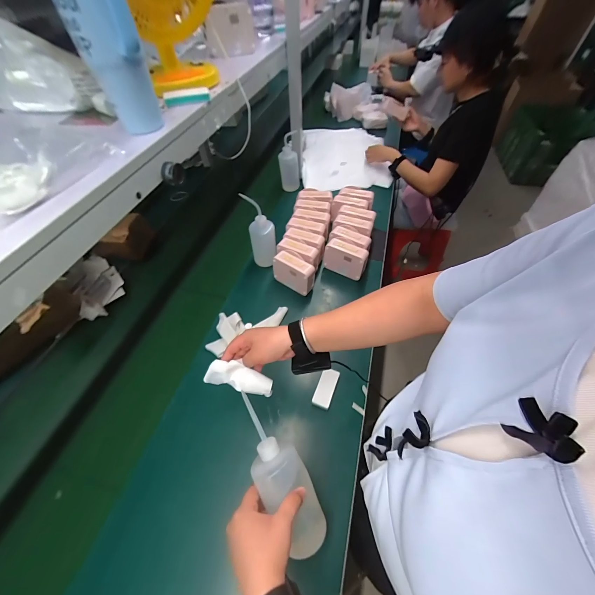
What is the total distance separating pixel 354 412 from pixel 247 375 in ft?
0.930

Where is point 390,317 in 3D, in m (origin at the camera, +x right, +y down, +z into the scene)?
(0.139, 0.030, 0.400)

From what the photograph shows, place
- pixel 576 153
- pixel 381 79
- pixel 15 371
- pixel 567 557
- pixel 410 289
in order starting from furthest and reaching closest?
1. pixel 381 79
2. pixel 576 153
3. pixel 15 371
4. pixel 410 289
5. pixel 567 557

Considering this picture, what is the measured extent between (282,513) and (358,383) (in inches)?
13.19

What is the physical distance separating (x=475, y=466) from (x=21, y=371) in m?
0.978

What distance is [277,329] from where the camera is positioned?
1.503 ft

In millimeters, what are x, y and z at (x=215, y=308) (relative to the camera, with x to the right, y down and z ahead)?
(-249, 33, 816)

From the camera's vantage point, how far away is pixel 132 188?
424 millimetres

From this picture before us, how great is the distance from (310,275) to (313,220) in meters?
0.220

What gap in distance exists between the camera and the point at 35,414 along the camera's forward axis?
727mm

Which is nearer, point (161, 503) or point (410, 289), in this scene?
point (410, 289)

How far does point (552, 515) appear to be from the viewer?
157mm

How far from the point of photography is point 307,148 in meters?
1.233

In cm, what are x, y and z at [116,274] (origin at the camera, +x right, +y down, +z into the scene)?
(-57.5, -7.4, 85.1)

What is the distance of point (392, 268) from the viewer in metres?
1.604

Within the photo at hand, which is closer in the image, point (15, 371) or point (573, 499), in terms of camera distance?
point (573, 499)

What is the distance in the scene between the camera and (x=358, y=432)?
58.4 cm

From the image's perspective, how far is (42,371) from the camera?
72.7 cm

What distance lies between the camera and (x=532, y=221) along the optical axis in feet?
4.880

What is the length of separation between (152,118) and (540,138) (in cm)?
265.4

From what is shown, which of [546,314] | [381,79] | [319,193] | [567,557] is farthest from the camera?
[381,79]

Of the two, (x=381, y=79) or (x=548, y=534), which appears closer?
(x=548, y=534)

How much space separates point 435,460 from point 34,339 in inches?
36.34
